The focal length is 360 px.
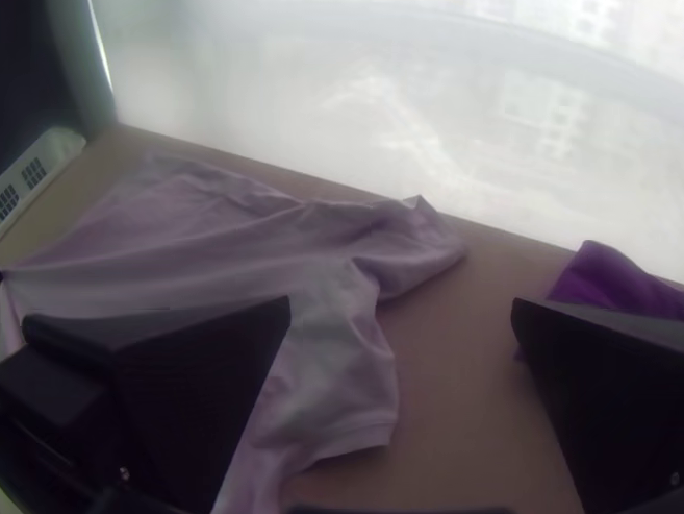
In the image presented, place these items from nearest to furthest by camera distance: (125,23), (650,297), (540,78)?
(650,297) < (540,78) < (125,23)

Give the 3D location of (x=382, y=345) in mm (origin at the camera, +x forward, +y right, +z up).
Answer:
(341, 37, -87)

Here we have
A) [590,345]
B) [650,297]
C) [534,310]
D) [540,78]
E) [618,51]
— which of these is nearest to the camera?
[590,345]

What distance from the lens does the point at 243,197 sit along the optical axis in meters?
0.498

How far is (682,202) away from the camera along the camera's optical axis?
41.7 cm

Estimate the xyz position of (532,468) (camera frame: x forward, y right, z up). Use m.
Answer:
(0.250, 0.159, -0.200)

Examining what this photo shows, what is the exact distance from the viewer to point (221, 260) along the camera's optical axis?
1.415ft

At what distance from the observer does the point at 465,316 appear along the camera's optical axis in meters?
0.357

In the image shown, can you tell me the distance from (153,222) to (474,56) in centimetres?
55.9

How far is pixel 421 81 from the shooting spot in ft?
1.811

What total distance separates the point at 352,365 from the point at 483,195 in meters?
0.489

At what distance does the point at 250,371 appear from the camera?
0.293 feet

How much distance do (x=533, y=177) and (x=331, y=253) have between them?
0.408m

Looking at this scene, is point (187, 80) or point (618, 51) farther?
point (187, 80)

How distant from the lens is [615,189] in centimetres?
48.9

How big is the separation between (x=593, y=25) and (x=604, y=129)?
17.8 cm

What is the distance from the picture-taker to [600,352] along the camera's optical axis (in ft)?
0.190

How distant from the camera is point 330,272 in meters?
0.406

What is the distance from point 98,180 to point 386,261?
57.6cm

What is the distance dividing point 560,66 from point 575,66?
0.078 ft

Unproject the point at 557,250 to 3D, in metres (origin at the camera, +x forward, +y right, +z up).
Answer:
(0.394, 0.270, 0.002)

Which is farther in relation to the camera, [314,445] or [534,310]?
[314,445]
